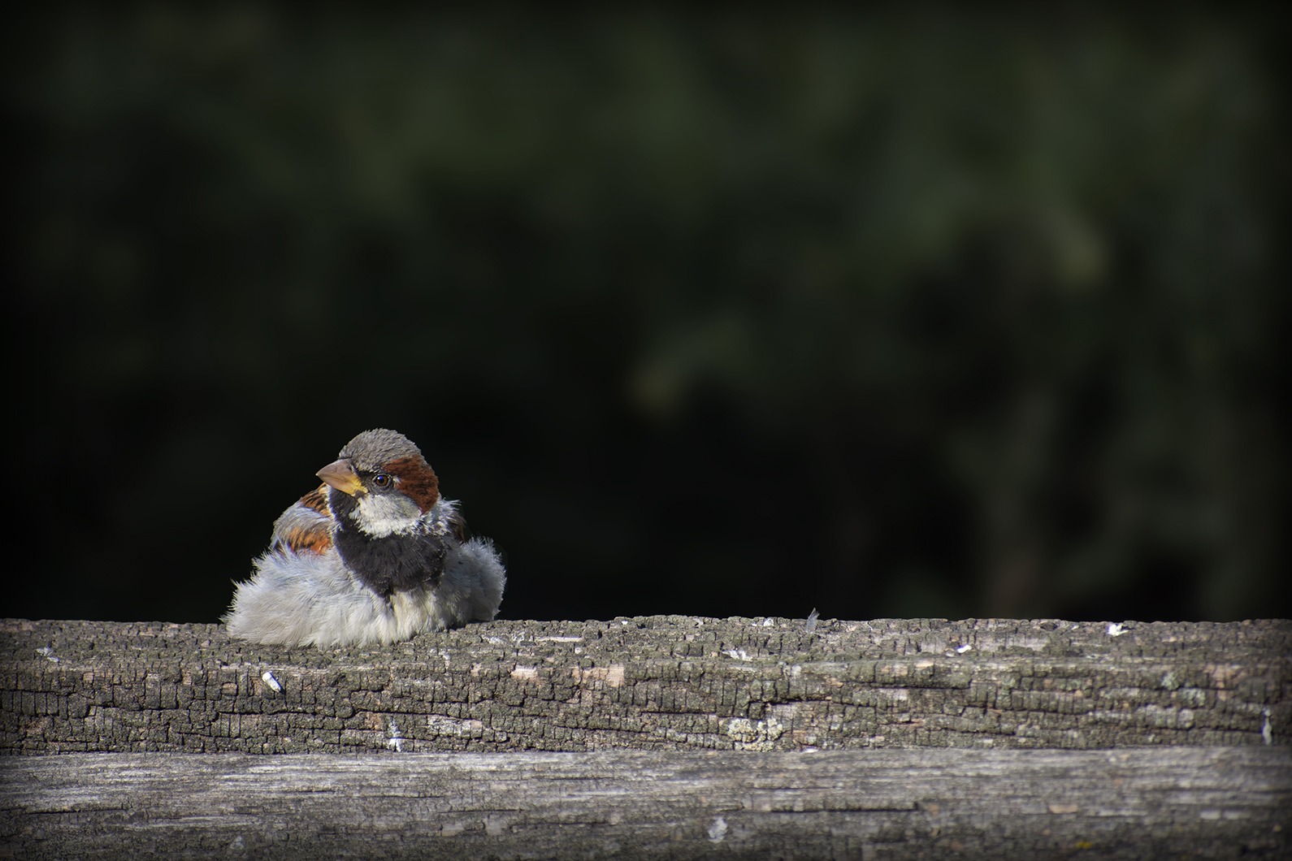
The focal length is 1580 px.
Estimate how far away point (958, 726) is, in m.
0.281
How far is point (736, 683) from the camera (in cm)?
28.2
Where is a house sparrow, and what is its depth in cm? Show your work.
Location: (368, 558)
Opposite edges: (223, 617), (464, 525)
Apparent size = √((464 - 223)² + (617 - 525)²) = 258 px
True size ≈ 6.2 cm
Depth = focal length × true size / apparent size = 1580 × 6.2 / 258 = 38.0 cm
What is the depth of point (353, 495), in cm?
38.4
